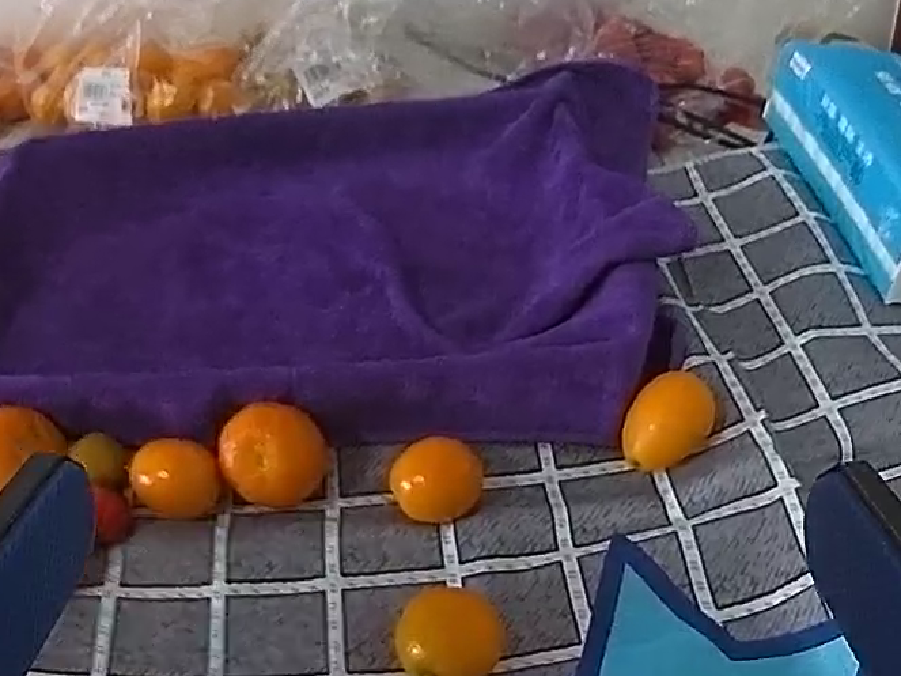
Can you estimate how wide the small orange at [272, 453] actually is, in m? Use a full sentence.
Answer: To fit around the small orange at [272, 453], the fingers should spread 0.041 meters.
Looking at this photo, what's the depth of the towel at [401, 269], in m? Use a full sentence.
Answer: The z-distance from the camera to the towel at [401, 269] is 0.395 meters.
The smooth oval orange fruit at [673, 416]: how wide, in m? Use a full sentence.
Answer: From the image, the width of the smooth oval orange fruit at [673, 416] is estimated at 0.041 meters.
